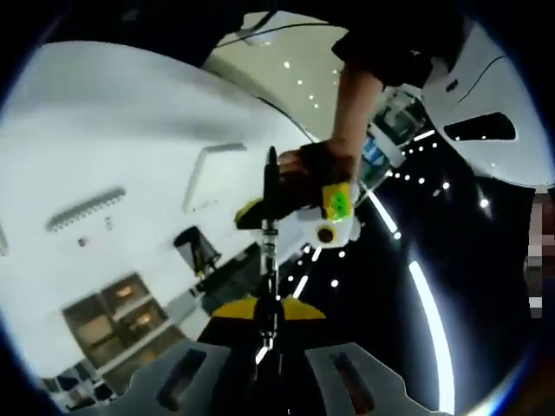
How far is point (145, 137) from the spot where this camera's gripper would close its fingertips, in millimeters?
209

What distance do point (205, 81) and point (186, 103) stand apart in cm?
3.3

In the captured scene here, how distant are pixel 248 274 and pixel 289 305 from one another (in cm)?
561.0

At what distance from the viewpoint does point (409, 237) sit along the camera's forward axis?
281.0 centimetres

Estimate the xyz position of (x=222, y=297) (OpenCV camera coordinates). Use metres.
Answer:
(-1.390, 2.337, 4.667)

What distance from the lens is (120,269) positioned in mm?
285

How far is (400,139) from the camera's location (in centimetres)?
426.2

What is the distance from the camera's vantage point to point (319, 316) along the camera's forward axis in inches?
3.24

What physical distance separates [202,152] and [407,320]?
2695mm

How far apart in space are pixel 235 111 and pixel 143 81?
0.155 metres

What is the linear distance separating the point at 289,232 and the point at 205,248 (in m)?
0.398

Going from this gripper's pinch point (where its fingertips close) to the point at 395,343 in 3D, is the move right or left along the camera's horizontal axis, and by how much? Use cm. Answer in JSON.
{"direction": "right", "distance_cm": 150.9}

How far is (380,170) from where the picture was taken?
16.725 feet

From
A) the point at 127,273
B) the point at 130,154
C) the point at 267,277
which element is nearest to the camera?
the point at 267,277

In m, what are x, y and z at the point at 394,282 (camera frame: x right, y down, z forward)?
(2.030, 1.126, 2.423)

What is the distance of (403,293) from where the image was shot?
202.1 centimetres

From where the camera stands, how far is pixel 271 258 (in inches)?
4.28

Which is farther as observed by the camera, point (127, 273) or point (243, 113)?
point (127, 273)

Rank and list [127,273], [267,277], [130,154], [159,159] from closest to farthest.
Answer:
[267,277] → [130,154] → [159,159] → [127,273]

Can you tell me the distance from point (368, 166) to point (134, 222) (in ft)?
20.450

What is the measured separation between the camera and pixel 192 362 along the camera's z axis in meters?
0.050

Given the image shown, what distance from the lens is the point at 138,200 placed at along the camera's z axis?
0.219 m

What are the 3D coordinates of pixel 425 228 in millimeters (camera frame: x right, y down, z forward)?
(2838, 257, 2530)

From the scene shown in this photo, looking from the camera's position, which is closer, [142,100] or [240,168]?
[142,100]

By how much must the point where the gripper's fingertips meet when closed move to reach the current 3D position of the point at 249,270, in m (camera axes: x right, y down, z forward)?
(-0.707, 1.673, 5.308)

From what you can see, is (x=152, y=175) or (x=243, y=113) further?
(x=243, y=113)

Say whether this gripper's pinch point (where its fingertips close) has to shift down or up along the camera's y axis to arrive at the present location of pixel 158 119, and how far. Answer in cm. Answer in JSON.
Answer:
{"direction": "up", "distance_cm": 15.9}
